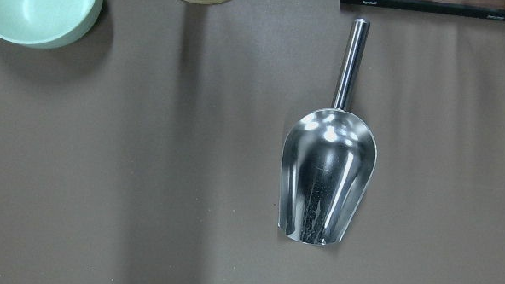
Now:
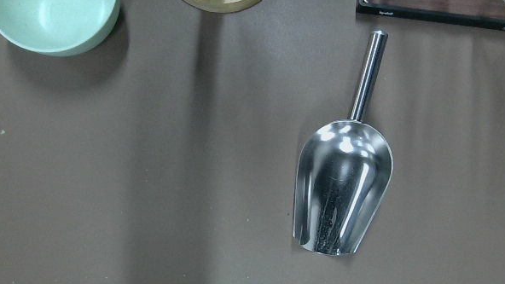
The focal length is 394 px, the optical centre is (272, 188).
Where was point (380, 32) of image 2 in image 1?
[362, 20]
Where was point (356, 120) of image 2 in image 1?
[339, 109]
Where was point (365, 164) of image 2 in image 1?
[350, 153]
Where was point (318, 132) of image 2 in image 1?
[302, 121]
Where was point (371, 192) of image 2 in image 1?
[356, 181]
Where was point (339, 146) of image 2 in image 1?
[323, 135]
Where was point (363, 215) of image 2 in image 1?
[348, 204]
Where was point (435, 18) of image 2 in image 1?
[419, 7]
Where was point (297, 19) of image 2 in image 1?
[281, 9]
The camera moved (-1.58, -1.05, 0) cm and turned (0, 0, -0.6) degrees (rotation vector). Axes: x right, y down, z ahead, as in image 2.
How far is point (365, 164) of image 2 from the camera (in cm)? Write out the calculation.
Same point in image 1: (350, 153)
Lens distortion: small
Corrected for the turn = (350, 153) rotated by (0, 0, 0.6) degrees = (350, 154)
Shift in x = 350 - 365 = -15 px
Pixels from centre = 350 - 272 = 78 px
Depth = (focal length * move right - pixels from centre * move ahead) / shift = (394 * (-1.58) - 78 * 0) / (-15) = (-622.52 - 0) / (-15) = -622.52 / (-15) = 41.5 cm
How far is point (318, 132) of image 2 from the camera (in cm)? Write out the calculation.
Same point in image 1: (302, 121)
Lens distortion: small
Corrected for the turn = (302, 121) rotated by (0, 0, 0.6) degrees = (303, 121)
Shift in x = 303 - 318 = -15 px
Pixels from centre = 303 - 272 = 31 px
Depth = (focal length * move right - pixels from centre * move ahead) / shift = (394 * (-1.58) - 31 * 0) / (-15) = (-622.52 - 0) / (-15) = -622.52 / (-15) = 41.5 cm
